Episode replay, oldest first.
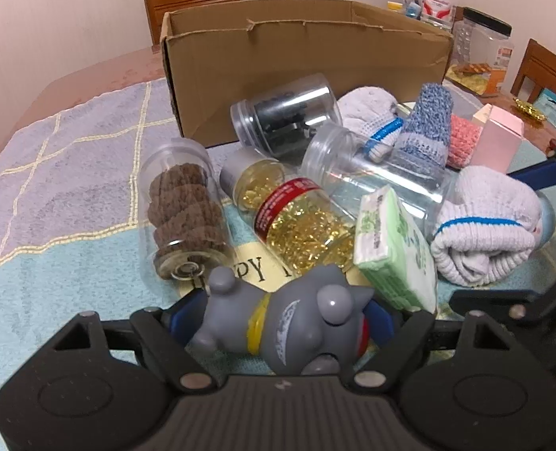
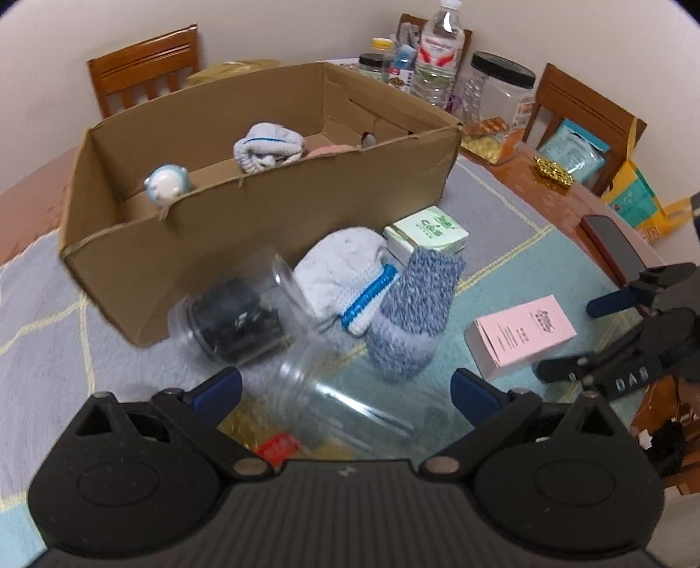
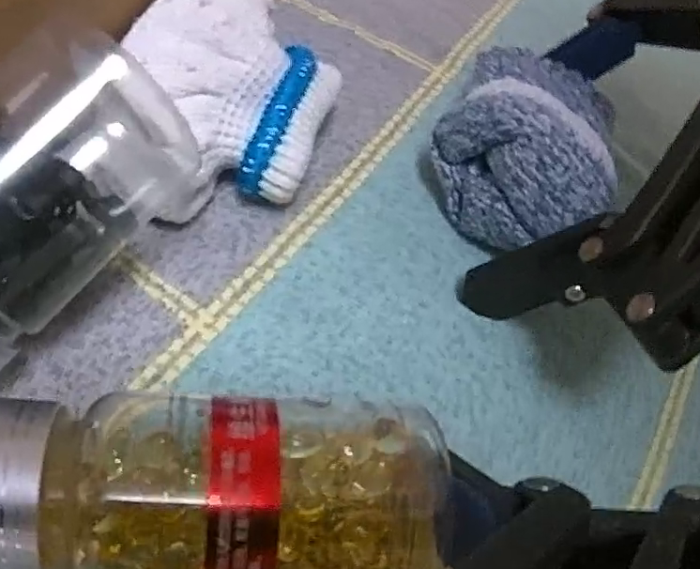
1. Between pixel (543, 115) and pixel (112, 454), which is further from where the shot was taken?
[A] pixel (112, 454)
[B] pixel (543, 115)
[B]
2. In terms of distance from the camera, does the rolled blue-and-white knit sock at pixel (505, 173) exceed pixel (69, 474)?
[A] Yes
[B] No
[A]
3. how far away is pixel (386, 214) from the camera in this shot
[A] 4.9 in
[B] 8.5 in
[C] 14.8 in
[B]
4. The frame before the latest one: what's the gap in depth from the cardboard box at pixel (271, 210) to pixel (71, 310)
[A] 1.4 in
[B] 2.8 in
[A]
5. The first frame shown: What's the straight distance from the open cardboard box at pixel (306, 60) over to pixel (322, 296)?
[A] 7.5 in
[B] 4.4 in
[A]
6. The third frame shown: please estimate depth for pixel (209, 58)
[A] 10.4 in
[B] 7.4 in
[B]
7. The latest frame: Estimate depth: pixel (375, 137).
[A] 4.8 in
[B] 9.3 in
[B]
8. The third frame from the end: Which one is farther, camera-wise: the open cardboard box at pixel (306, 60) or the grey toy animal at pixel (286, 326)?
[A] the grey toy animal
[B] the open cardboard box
[B]
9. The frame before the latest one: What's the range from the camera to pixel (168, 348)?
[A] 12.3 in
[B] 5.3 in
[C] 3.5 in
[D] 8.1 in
[D]
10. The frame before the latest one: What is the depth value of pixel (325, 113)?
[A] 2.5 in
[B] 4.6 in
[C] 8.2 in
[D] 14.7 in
[D]
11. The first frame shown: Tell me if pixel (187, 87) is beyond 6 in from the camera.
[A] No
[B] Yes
[B]
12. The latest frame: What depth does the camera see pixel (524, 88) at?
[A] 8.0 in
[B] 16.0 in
[A]
